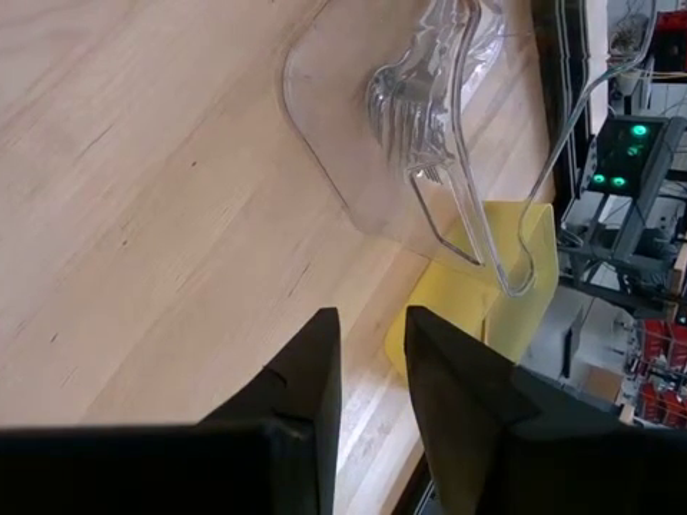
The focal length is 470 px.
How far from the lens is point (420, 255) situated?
0.388m

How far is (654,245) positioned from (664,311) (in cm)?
50.3

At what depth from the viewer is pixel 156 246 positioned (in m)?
0.206

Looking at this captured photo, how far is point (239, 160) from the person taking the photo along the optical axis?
0.228m

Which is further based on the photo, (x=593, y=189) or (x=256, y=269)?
(x=593, y=189)

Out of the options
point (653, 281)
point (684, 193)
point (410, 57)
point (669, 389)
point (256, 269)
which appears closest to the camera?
point (256, 269)

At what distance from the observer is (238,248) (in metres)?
0.241

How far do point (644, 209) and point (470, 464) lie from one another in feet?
11.521

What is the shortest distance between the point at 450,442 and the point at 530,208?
14.52 inches

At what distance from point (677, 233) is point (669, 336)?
1.869 meters

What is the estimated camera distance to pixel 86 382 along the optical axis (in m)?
0.197

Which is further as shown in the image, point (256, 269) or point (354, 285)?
point (354, 285)

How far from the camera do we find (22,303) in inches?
6.66

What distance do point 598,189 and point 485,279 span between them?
3244 mm

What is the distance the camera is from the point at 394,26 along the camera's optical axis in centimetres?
29.0

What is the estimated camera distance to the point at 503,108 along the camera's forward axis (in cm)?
43.4

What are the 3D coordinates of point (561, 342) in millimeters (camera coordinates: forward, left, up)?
(4210, -1939, -758)

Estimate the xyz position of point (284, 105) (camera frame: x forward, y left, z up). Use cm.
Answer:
(24.0, 3.1, 7.9)

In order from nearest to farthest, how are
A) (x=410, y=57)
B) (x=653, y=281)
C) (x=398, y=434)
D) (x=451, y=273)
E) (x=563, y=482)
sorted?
(x=563, y=482) < (x=410, y=57) < (x=451, y=273) < (x=398, y=434) < (x=653, y=281)

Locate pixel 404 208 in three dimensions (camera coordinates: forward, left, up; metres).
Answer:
(0.351, -0.045, 0.037)

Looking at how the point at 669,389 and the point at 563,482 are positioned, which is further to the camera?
the point at 669,389

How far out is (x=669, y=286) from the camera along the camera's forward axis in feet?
9.645

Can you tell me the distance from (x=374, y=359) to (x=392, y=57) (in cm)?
22.4
